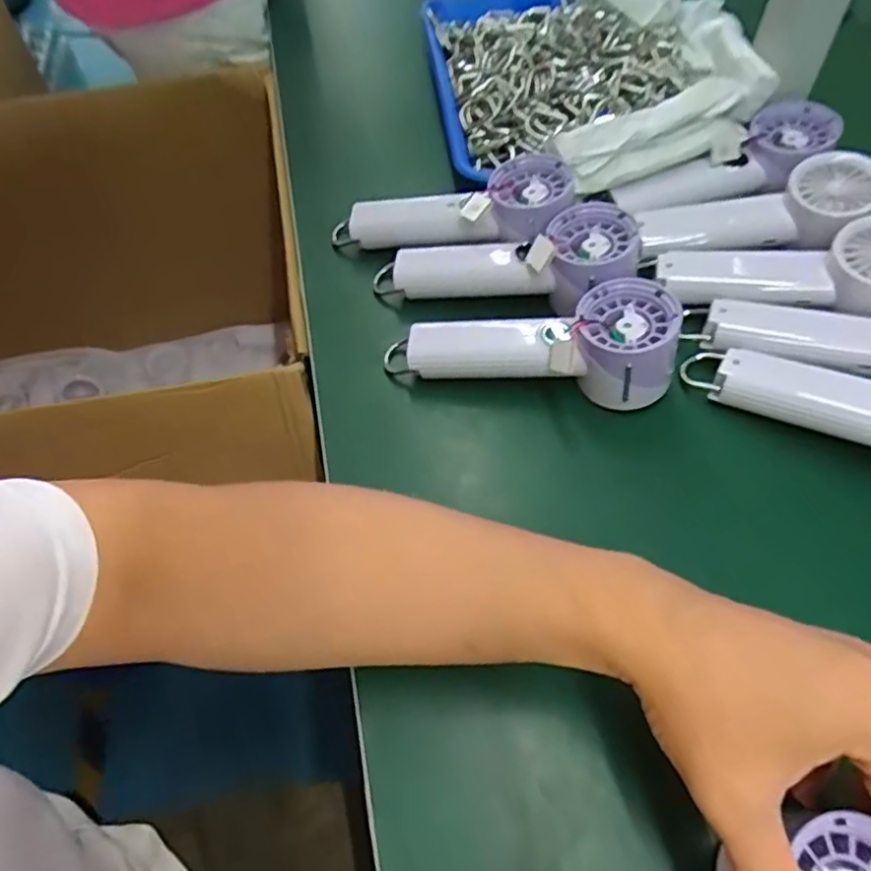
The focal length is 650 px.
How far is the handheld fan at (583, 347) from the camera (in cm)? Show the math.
Edge pixels: (389, 347), (669, 389)
Real size ≈ 18.8 cm
Size in pixels = √((669 - 389)² + (389 - 347)²) = 283 px
Distance from the camera = focal length × real size / size in pixels = 650 × 18.8 / 283 = 43.2 cm
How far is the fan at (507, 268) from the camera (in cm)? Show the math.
Edge pixels: (375, 295), (639, 227)
Real size ≈ 20.1 cm
Size in pixels = √((639 - 375)² + (295 - 227)²) = 273 px
Distance from the camera = focal length × real size / size in pixels = 650 × 20.1 / 273 = 47.9 cm
